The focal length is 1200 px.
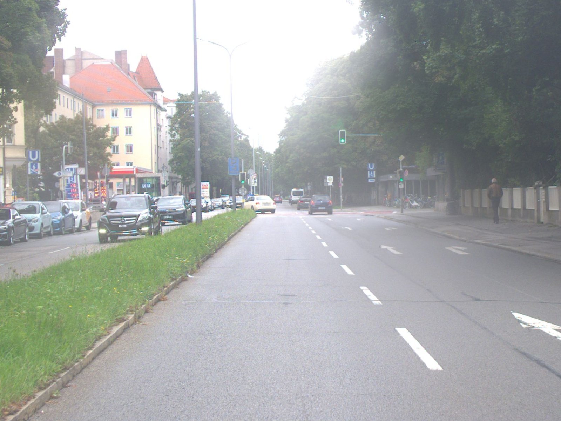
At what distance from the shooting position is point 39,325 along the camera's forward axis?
1016 cm

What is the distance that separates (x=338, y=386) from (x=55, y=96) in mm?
43996

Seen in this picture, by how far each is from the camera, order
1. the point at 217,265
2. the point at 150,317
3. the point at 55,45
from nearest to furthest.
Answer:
1. the point at 150,317
2. the point at 217,265
3. the point at 55,45

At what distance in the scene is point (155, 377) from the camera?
1009 centimetres

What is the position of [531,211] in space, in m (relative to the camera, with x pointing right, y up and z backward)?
(10.70, -0.06, -51.07)

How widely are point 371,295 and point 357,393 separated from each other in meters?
8.67

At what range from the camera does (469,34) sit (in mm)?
34721

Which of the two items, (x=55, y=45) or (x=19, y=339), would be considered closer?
(x=19, y=339)

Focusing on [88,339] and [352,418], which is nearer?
[352,418]

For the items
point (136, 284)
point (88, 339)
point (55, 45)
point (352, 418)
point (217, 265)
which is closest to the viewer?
point (352, 418)

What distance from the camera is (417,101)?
5496cm

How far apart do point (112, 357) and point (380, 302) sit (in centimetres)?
631

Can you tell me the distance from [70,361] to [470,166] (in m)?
57.2

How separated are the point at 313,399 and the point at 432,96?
47.6 metres

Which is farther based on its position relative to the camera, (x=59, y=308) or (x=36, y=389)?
(x=59, y=308)

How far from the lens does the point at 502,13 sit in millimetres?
32234

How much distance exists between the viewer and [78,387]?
31.1 feet

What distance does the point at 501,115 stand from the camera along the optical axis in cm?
4953

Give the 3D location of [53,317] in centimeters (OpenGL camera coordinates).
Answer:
(-198, -93, -1051)

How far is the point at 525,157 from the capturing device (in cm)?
5369

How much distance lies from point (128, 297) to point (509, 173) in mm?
44399

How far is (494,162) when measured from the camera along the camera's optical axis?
58149 mm

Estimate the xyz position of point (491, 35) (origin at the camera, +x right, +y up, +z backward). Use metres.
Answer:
(6.90, 5.68, -39.18)
